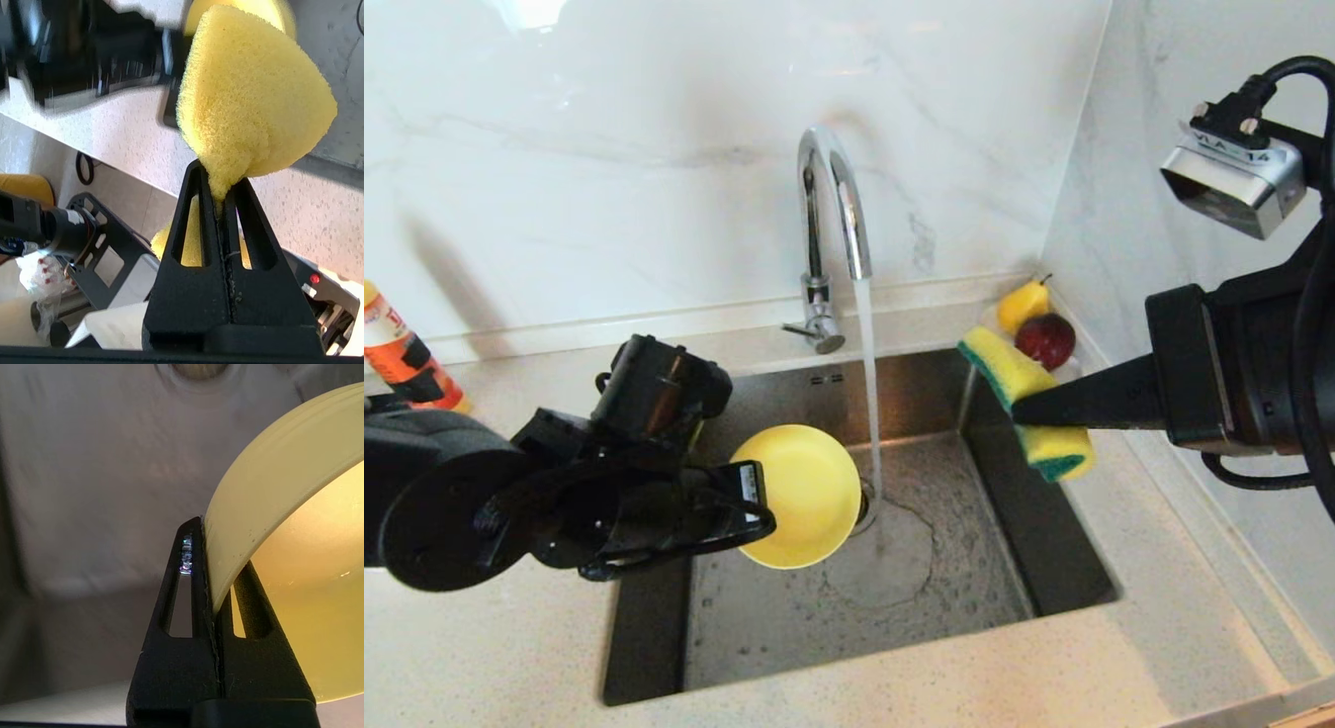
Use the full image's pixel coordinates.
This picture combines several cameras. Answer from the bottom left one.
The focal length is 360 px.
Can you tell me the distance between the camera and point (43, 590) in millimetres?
407

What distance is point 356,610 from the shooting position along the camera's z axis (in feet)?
0.55

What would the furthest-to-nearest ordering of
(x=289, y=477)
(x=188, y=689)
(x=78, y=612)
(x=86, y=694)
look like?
(x=78, y=612), (x=86, y=694), (x=289, y=477), (x=188, y=689)

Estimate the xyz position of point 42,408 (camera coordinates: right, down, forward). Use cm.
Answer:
(-15.8, -15.5, 39.2)

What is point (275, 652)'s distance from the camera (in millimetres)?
83

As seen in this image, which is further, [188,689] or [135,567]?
[135,567]

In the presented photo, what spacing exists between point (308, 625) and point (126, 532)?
0.999 feet

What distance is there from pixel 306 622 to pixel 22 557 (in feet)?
1.08

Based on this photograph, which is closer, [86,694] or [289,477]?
[289,477]

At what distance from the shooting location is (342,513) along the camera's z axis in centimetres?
16.0

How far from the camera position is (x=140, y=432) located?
428 mm

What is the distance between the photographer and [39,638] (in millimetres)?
330

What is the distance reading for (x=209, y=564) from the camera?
113 millimetres

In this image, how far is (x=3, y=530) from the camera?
1.151 ft

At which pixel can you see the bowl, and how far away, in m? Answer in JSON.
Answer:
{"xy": [363, 564], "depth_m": 0.173}

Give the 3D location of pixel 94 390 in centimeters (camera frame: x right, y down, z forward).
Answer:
(-10.1, -18.1, 40.6)

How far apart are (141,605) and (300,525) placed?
27.1 centimetres

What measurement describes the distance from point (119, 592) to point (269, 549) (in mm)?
286
